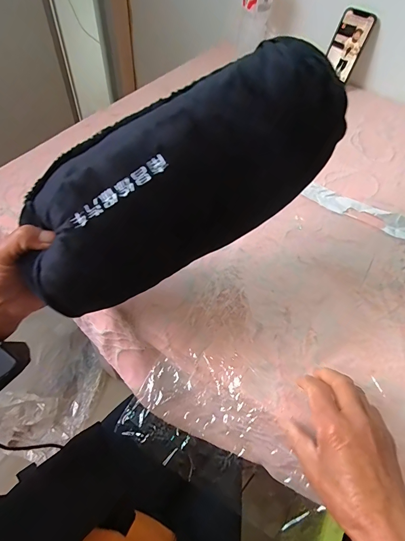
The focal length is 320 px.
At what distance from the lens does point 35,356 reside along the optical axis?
949 mm

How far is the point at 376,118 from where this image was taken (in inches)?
27.31

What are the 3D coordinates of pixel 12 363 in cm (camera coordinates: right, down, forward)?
(-17.9, 8.8, 30.0)

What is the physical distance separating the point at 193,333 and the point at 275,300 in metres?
0.117

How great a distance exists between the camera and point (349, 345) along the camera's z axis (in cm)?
38.9

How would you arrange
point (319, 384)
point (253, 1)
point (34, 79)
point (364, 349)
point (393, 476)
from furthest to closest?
point (34, 79) > point (253, 1) > point (364, 349) > point (319, 384) > point (393, 476)

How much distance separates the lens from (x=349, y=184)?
1.857 feet

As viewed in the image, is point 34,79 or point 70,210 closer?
point 70,210

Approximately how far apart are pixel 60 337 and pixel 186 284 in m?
0.748

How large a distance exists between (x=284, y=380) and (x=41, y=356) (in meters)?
0.847

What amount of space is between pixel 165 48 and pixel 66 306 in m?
1.176

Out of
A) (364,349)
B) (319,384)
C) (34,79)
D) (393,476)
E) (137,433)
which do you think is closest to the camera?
(393,476)

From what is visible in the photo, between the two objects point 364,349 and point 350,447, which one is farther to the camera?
point 364,349

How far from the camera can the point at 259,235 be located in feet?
1.563

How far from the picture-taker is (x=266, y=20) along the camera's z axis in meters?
0.759

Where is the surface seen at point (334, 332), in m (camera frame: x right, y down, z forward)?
(0.164, 0.077, 0.396)

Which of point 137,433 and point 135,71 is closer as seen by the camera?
point 137,433

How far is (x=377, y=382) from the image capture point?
0.365m

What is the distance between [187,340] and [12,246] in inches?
8.14

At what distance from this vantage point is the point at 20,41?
0.931 metres

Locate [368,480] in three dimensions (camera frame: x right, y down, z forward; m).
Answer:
(0.127, 0.160, 0.243)

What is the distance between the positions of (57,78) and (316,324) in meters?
1.194

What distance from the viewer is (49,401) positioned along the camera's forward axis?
3.017 ft
